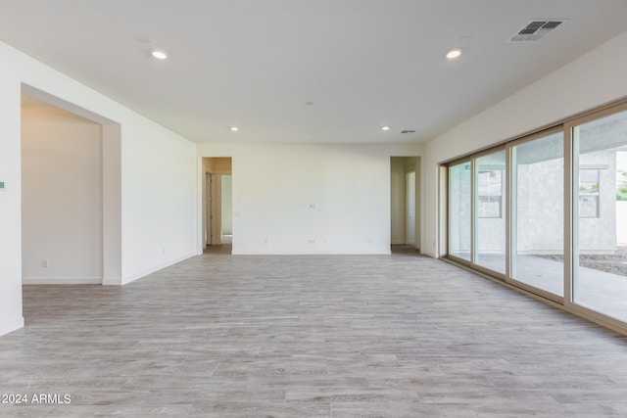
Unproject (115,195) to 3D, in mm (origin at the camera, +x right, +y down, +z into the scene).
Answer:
(-3208, -222, 4602)

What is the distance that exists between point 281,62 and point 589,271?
180 inches

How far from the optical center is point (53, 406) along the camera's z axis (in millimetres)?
1798

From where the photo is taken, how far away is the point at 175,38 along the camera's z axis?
2703 millimetres

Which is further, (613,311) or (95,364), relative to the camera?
(613,311)

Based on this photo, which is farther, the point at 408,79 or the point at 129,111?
the point at 129,111

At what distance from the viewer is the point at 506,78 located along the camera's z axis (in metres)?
3.62

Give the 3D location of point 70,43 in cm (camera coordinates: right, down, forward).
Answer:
(-241, -164, 281)

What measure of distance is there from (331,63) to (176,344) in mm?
3278

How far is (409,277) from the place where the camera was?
5074mm

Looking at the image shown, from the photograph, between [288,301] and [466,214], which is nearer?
[288,301]

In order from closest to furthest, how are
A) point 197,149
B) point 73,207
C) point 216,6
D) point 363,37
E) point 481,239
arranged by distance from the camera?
point 216,6
point 363,37
point 73,207
point 481,239
point 197,149

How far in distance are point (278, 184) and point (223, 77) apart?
4.17m

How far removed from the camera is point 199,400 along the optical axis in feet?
6.03

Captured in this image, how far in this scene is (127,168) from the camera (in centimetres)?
479

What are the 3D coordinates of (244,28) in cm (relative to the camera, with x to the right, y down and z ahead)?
(-62, -161, 255)

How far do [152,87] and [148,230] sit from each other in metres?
2.74

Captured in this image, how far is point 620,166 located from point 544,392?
2714mm

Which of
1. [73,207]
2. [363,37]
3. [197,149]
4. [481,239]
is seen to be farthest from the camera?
[197,149]

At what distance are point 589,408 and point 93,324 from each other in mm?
4267

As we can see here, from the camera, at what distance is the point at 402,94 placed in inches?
163

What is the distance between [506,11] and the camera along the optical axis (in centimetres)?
231

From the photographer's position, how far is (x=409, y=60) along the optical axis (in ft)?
10.3
